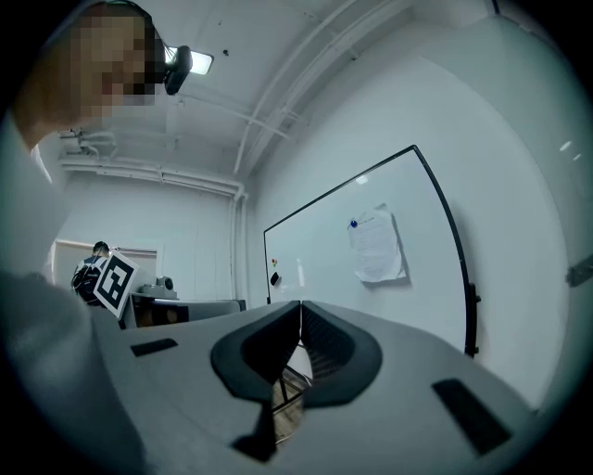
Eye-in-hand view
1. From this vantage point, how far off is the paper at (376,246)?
around 0.52 m
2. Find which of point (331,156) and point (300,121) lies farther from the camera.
point (300,121)
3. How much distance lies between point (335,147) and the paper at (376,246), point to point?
around 1.09 m
